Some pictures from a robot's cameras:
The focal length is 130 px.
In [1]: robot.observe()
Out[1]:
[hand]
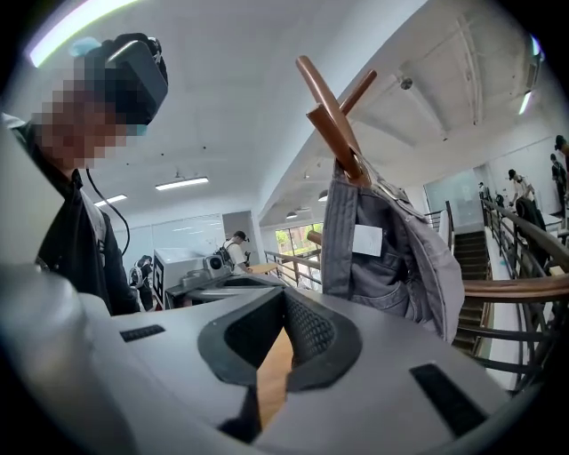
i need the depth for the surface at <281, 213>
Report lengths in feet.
~17.5 feet
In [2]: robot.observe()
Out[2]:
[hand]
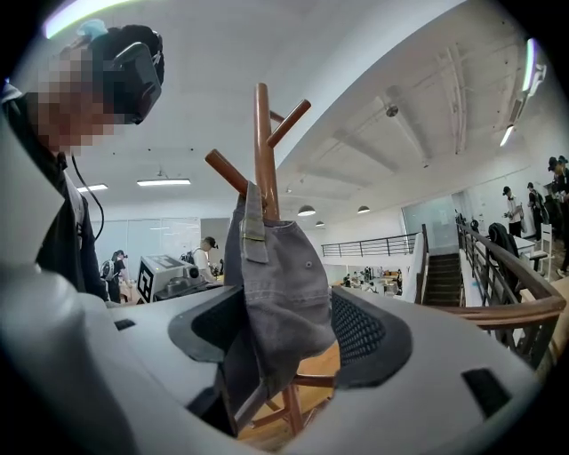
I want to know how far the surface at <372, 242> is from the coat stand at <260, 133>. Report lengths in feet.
~20.5 feet
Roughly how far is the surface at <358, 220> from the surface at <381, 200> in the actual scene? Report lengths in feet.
~4.6 feet
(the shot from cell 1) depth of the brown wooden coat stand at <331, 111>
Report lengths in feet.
~0.5 feet
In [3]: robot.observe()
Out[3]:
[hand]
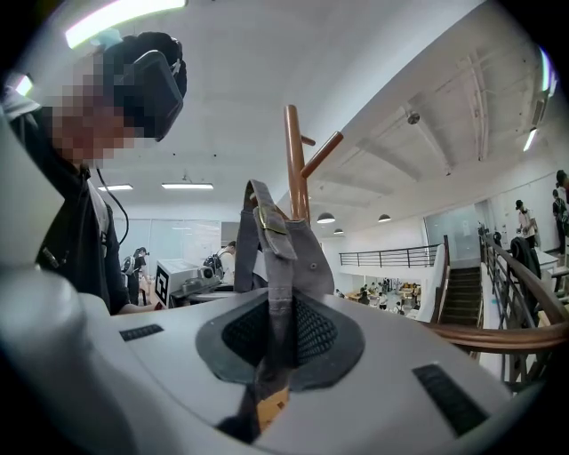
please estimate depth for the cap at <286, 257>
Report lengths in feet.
~0.3 feet
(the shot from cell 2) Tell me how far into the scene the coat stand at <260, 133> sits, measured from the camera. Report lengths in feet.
~0.7 feet
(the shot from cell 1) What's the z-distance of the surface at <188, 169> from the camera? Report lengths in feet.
~10.0 feet
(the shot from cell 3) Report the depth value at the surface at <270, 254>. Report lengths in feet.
~0.3 feet
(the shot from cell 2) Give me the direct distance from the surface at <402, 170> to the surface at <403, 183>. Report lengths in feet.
~1.8 feet
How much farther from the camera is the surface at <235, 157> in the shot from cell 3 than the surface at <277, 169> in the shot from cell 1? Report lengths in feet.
3.4 feet
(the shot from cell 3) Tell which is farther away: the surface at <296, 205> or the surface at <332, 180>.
the surface at <332, 180>
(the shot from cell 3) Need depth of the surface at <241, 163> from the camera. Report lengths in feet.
~10.5 feet
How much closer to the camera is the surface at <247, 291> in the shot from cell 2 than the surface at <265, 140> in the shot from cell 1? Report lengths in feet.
7.5 feet
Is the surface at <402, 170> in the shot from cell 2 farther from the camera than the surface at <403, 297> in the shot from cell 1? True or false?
true
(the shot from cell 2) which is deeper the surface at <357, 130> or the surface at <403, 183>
the surface at <403, 183>
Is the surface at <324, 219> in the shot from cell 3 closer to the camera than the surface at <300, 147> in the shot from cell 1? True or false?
false
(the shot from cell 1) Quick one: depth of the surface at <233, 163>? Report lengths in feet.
~11.2 feet
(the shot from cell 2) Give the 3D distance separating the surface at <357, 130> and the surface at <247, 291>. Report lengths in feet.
~10.7 feet
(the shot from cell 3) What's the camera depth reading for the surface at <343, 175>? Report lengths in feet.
~11.4 feet
